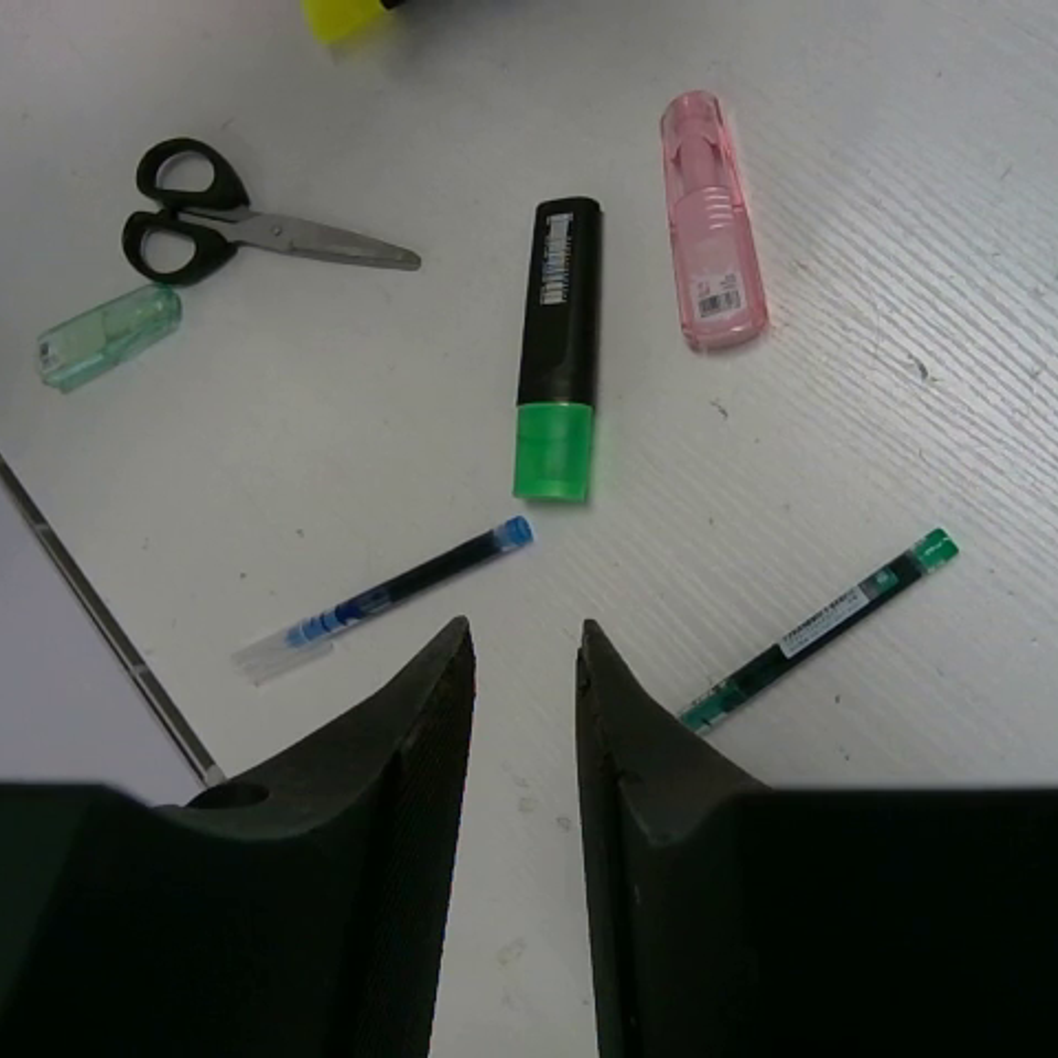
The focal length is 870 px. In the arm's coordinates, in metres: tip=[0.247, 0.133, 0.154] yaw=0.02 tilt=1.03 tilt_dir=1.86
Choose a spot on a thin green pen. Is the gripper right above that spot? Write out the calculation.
Thin green pen: at (935, 549)
Where the gripper would land: (719, 627)
Offset right in the picture: about 0.065 m
Offset up in the picture: about 0.023 m
Picture right, in the arm's axes = (cos(yaw), sin(yaw)) = (cos(0.02), sin(0.02)) = (1.000, 0.020)
Picture up, in the arm's axes = (-sin(yaw), cos(yaw)) = (-0.020, 1.000)
Move = offset right * picture right + offset up * picture up = 0.065 * (1.000, 0.020) + 0.023 * (-0.020, 1.000) = (0.065, 0.024) m
Goal = tip + move = (0.247, 0.133) + (0.065, 0.024) = (0.312, 0.157) m
Length of the move = sqrt(0.065^2 + 0.024^2) = 0.069 m
Lined up (within 0.02 m)? 0.069 >= 0.02, so no
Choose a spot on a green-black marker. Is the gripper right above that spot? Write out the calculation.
Green-black marker: at (563, 296)
Where the gripper would land: (719, 627)
Offset right in the picture: about -0.049 m
Offset up in the picture: about 0.111 m
Picture right, in the arm's axes = (cos(yaw), sin(yaw)) = (cos(0.02), sin(0.02)) = (1.000, 0.020)
Picture up, in the arm's axes = (-sin(yaw), cos(yaw)) = (-0.020, 1.000)
Move = offset right * picture right + offset up * picture up = -0.049 * (1.000, 0.020) + 0.111 * (-0.020, 1.000) = (-0.051, 0.110) m
Goal = tip + move = (0.247, 0.133) + (-0.051, 0.110) = (0.196, 0.243) m
Length of the move = sqrt((-0.051)^2 + 0.110^2) = 0.121 m
Lined up (within 0.02 m)? 0.121 >= 0.02, so no
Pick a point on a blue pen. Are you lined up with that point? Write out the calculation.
Blue pen: at (298, 644)
Where the gripper would land: (719, 627)
Offset right in the picture: about -0.171 m
Offset up in the picture: about -0.010 m
Picture right, in the arm's axes = (cos(yaw), sin(yaw)) = (cos(0.02), sin(0.02)) = (1.000, 0.020)
Picture up, in the arm's axes = (-sin(yaw), cos(yaw)) = (-0.020, 1.000)
Move = offset right * picture right + offset up * picture up = -0.171 * (1.000, 0.020) + (-0.010) * (-0.020, 1.000) = (-0.171, -0.013) m
Goal = tip + move = (0.247, 0.133) + (-0.171, -0.013) = (0.076, 0.120) m
Length of the move = sqrt((-0.171)^2 + (-0.013)^2) = 0.171 m
Lined up (within 0.02 m)? 0.171 >= 0.02, so no
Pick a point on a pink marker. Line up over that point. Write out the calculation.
Pink marker: at (715, 247)
Where the gripper would land: (719, 627)
Offset right in the picture: about 0.003 m
Offset up in the picture: about 0.120 m
Picture right, in the arm's axes = (cos(yaw), sin(yaw)) = (cos(0.02), sin(0.02)) = (1.000, 0.020)
Picture up, in the arm's axes = (-sin(yaw), cos(yaw)) = (-0.020, 1.000)
Move = offset right * picture right + offset up * picture up = 0.003 * (1.000, 0.020) + 0.120 * (-0.020, 1.000) = (0.001, 0.120) m
Goal = tip + move = (0.247, 0.133) + (0.001, 0.120) = (0.248, 0.253) m
Length of the move = sqrt(0.001^2 + 0.120^2) = 0.120 m
Lined up before the move (within 0.02 m)? 0.120 >= 0.02, so no
